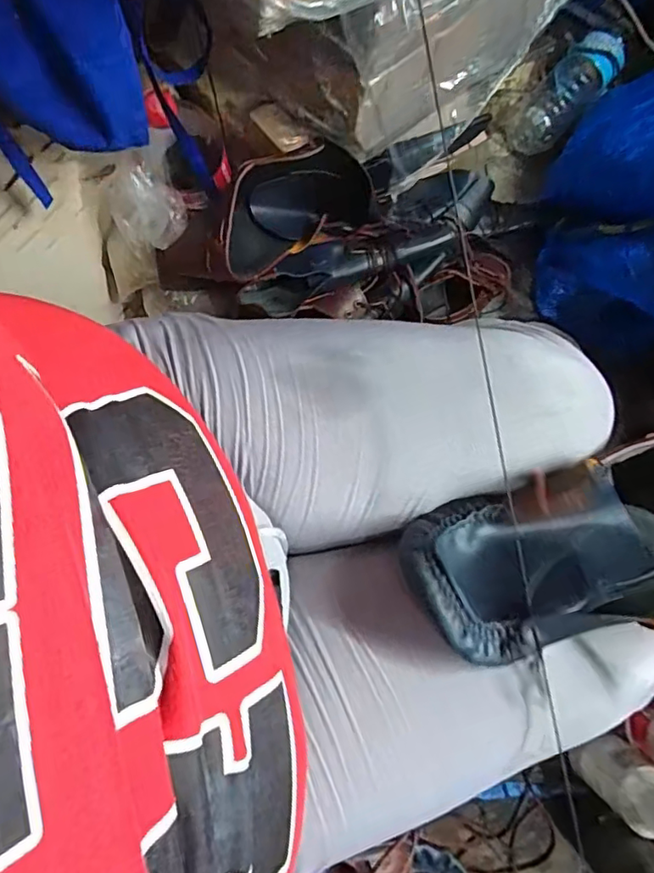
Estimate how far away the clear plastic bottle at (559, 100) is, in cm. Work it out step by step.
Opposite edges: (618, 34), (514, 153)
Actual size ≈ 23.0 cm
Size in the image = √((618 − 514)² + (153 − 34)²) = 158 px
Focal length ≈ 550 px
Distance = focal length × actual size ÷ size in the image = 550 × 23.0 ÷ 158 = 80.1 cm
